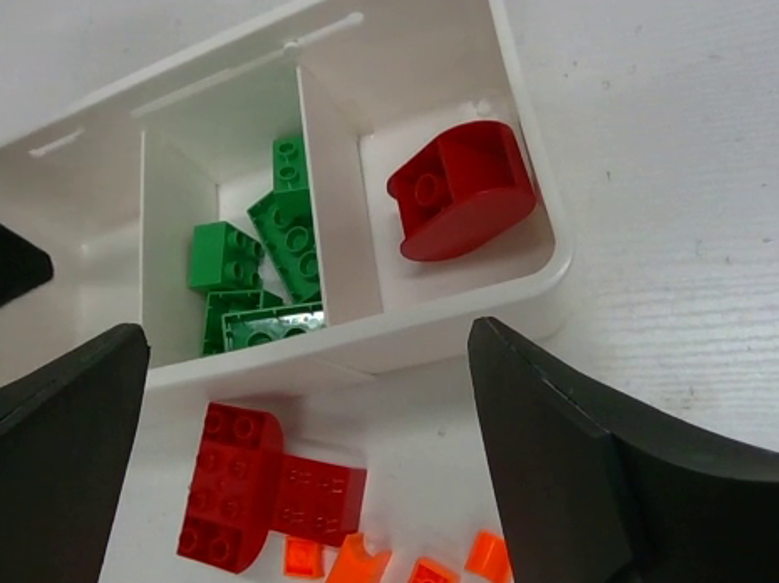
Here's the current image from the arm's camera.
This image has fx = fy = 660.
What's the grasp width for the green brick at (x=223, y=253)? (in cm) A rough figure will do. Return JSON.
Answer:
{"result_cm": 4}
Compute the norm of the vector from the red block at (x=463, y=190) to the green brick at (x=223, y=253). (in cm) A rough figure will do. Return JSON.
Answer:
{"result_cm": 12}
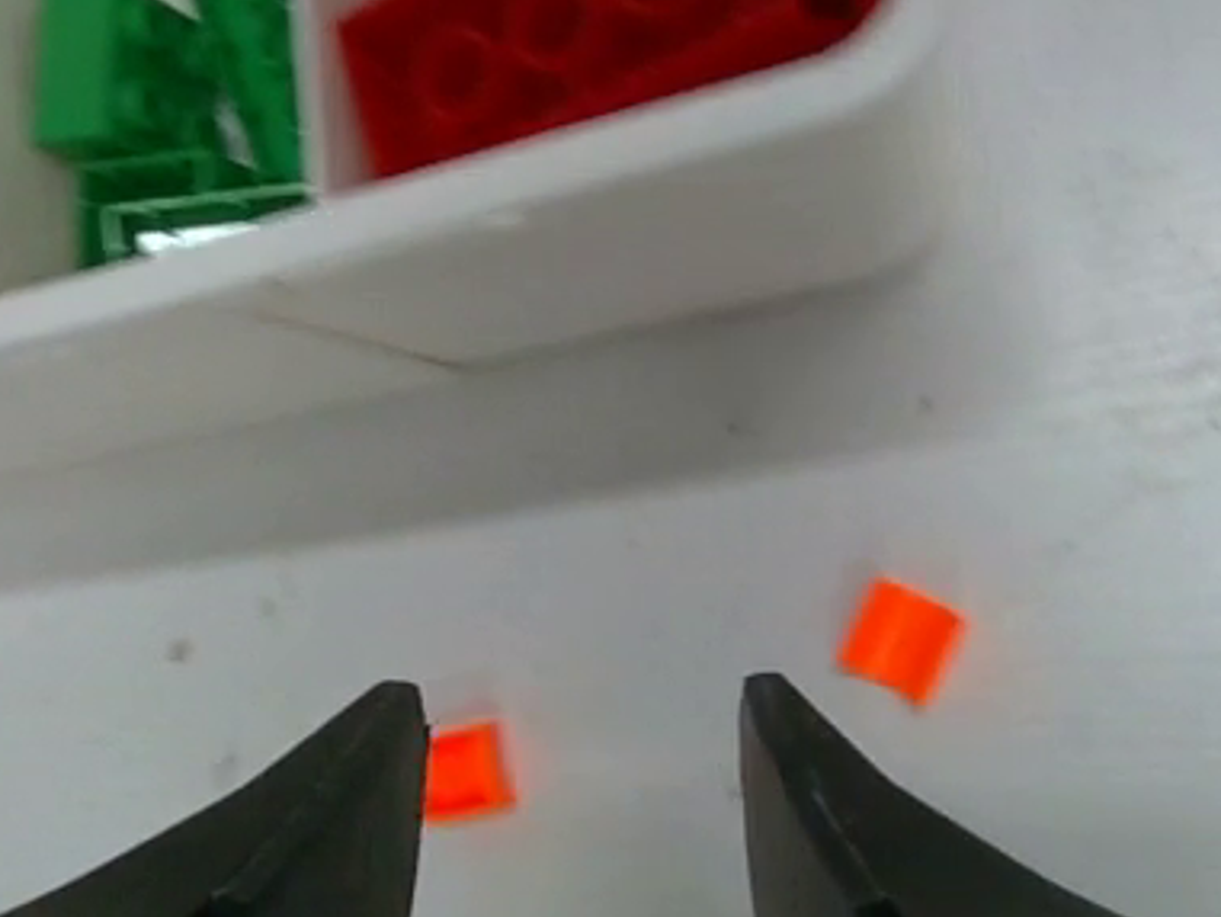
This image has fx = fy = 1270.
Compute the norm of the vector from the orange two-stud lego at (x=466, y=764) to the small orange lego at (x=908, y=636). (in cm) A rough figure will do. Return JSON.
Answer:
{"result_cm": 8}
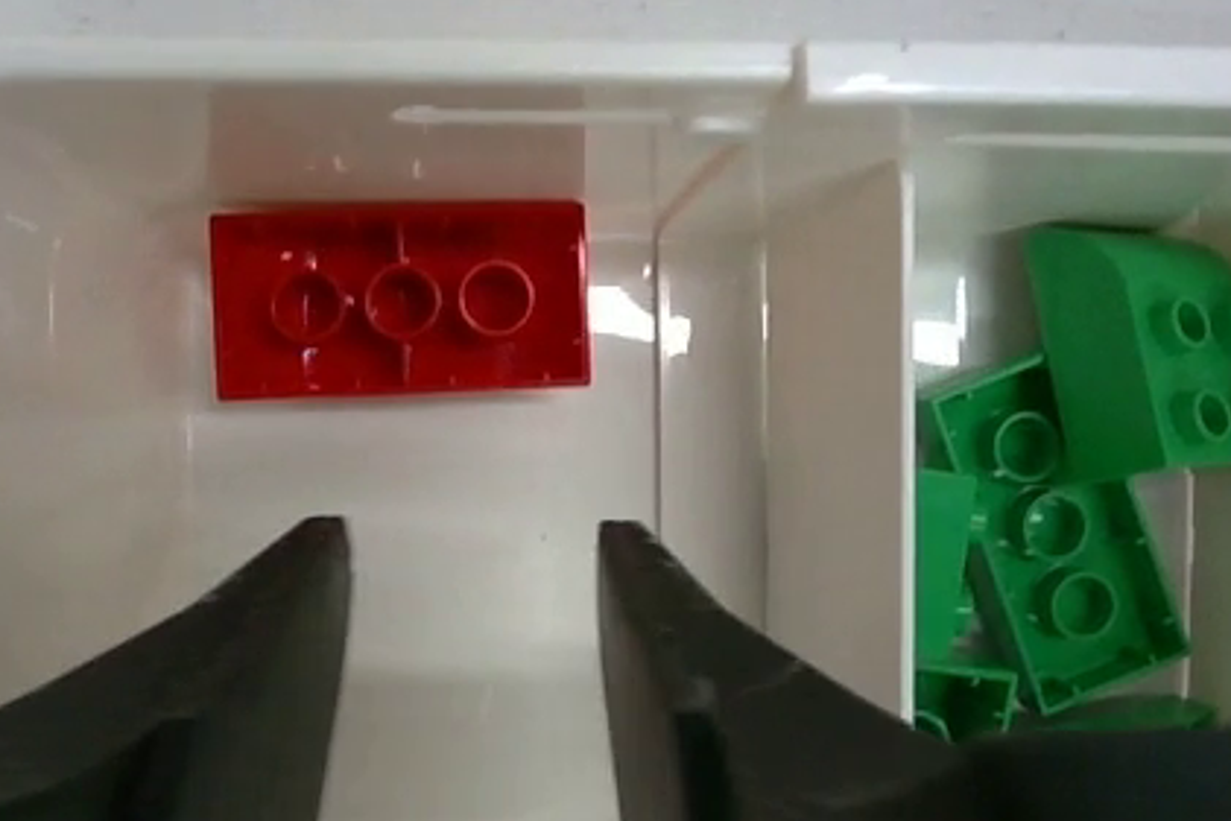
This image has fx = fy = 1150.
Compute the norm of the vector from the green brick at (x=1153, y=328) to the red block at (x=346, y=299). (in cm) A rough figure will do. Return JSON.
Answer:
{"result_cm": 14}
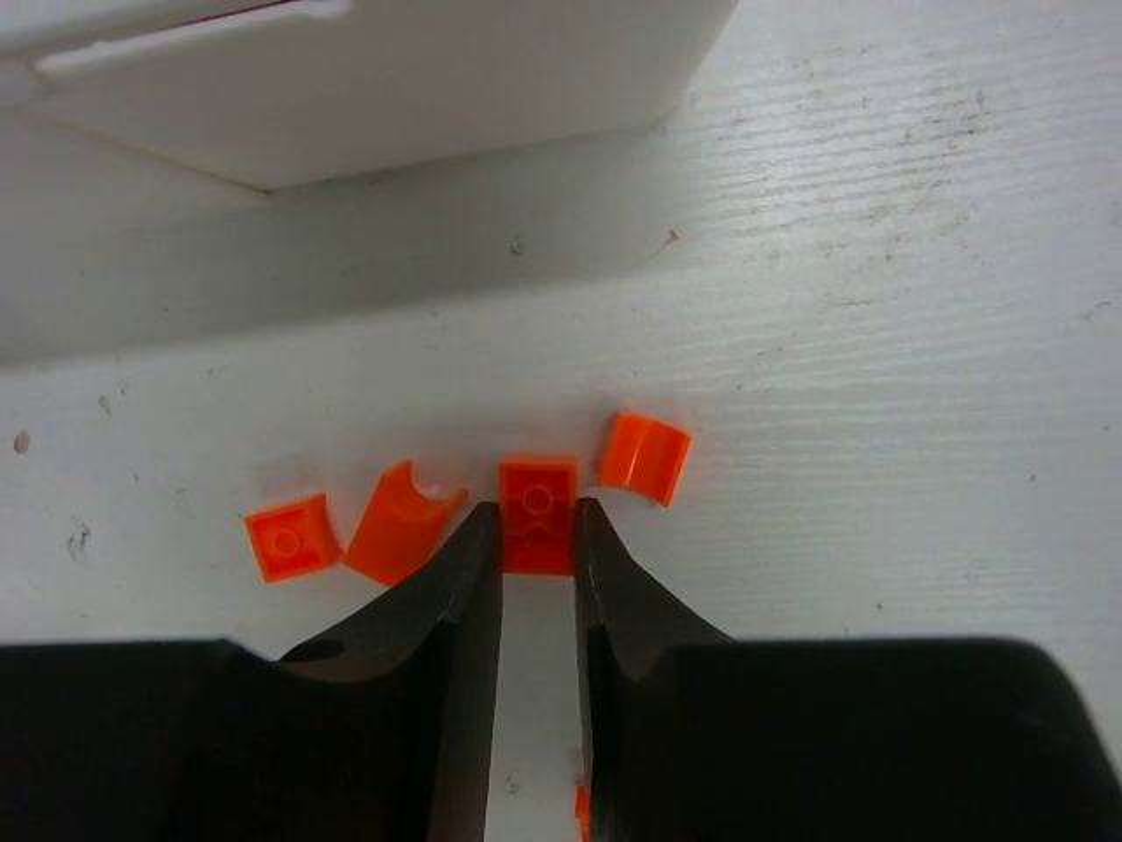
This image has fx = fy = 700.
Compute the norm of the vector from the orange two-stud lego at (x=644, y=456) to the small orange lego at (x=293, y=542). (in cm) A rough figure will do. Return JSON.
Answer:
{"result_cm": 8}
